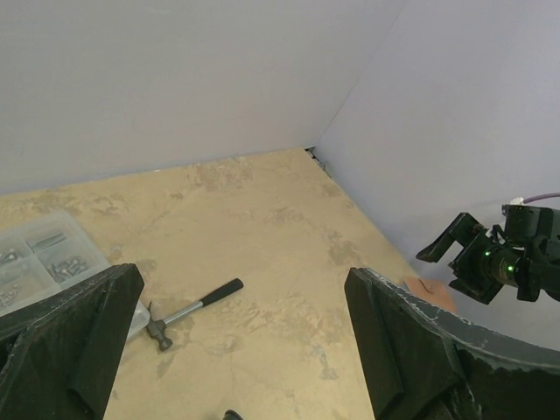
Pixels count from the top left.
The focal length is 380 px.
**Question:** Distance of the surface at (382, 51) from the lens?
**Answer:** 835 millimetres

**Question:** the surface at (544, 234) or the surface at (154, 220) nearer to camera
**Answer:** The surface at (544, 234)

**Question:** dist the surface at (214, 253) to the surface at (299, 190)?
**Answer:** 293 millimetres

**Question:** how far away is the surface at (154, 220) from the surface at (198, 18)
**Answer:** 314 millimetres

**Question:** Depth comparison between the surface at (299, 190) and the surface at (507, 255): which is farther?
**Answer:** The surface at (299, 190)

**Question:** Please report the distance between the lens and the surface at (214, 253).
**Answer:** 623 millimetres

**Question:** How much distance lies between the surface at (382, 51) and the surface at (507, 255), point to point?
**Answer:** 509 millimetres

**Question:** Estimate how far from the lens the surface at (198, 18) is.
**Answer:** 517 millimetres

